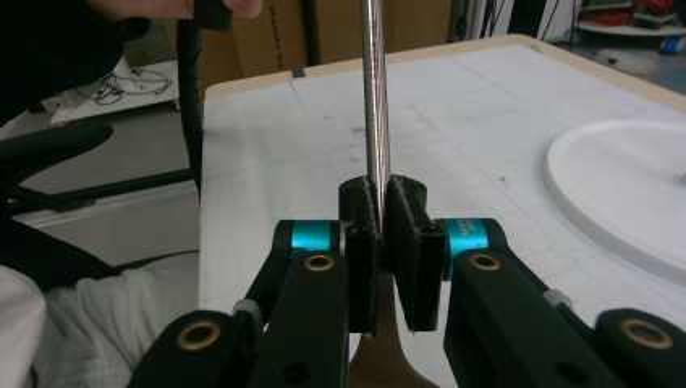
Q: Which of these is closer to the viewer: the spot at (476,67) or the spot at (374,172)?
A: the spot at (374,172)
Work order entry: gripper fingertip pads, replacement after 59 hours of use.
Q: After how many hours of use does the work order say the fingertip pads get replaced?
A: The work order says they get replaced after 59 hours of use.
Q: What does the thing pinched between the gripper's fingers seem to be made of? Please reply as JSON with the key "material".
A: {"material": "metal"}
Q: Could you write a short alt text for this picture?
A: A black gripper with teal accents holds a shiny metal rod upright over a white tabletop.
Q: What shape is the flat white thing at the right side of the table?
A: It looks round, like a disc, though part of it is out of view.
Q: Quick one: depth of the spot at pixel (372,97)?
A: about 0.105 metres
